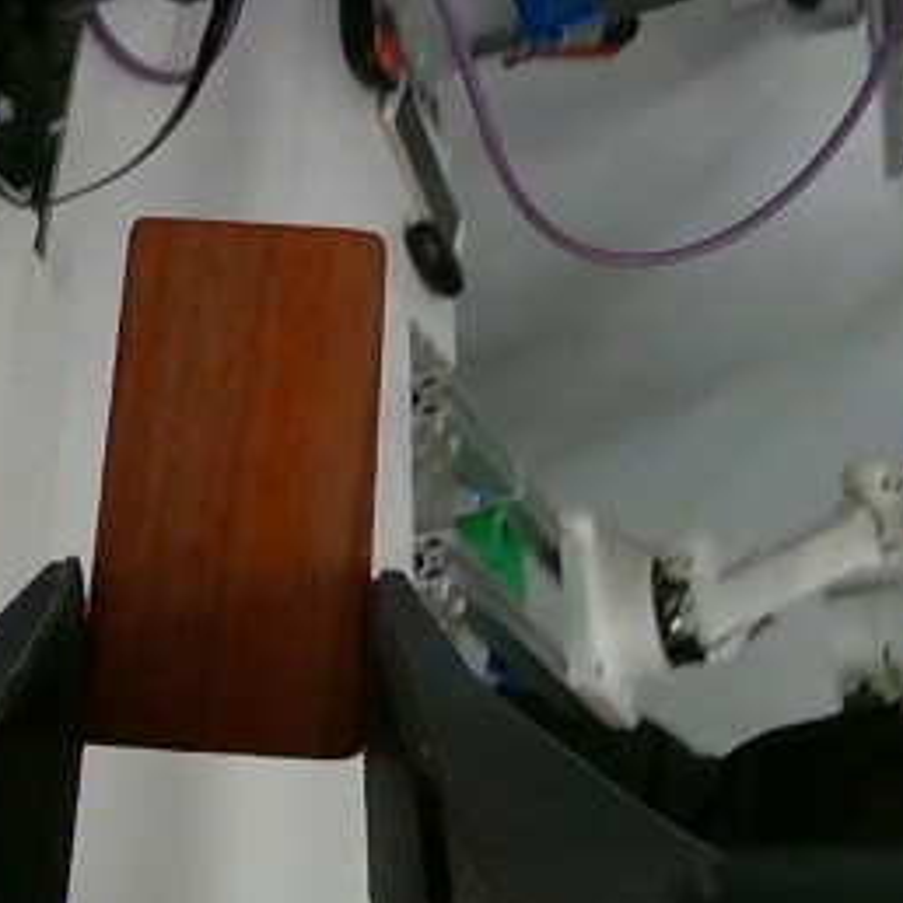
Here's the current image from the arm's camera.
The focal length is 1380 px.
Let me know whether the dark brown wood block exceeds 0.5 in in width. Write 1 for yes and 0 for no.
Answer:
1
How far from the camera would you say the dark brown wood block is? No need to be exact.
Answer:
By my estimate, the dark brown wood block is 6 in from the camera.
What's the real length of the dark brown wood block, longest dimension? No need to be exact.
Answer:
At full length, the dark brown wood block measures close to 2 in.
